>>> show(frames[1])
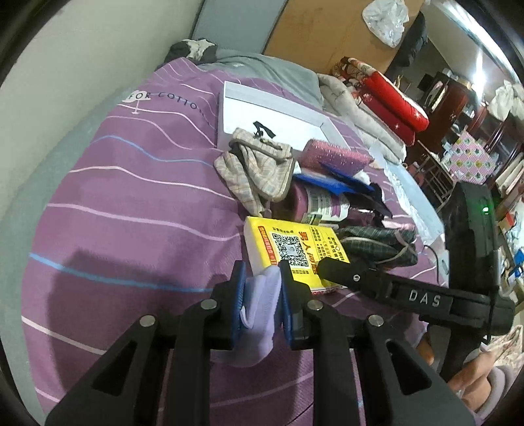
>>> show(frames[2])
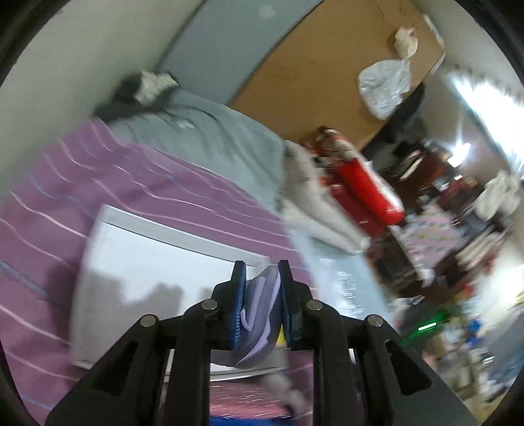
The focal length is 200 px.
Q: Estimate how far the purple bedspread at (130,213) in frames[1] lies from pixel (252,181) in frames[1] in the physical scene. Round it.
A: 10 centimeters
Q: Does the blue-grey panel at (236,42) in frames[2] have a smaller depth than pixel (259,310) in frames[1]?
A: no
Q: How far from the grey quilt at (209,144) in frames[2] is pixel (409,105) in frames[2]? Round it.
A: 117 centimeters
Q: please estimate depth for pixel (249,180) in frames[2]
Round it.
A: 65 centimeters
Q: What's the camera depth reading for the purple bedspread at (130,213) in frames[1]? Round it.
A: 12 centimeters
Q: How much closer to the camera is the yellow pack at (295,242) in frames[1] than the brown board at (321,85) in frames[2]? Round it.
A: 66 centimeters
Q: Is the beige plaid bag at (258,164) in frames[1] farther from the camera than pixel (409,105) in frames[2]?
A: no
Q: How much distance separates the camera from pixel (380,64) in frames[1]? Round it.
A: 87 centimeters
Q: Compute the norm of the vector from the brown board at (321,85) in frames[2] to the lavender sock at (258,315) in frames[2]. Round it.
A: 107 centimeters
